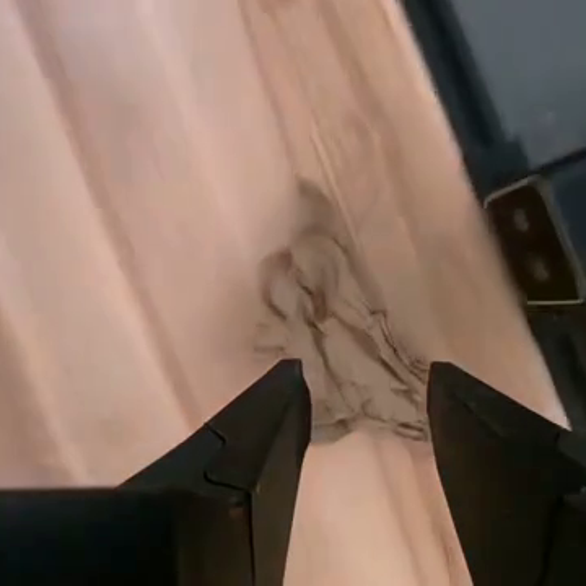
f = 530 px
How far in front of the tool tip does the crumpled brown scrap at [344, 339] sit along the gripper's axis, ignoring sideways offset in millimeters? No need to be exact.
92mm

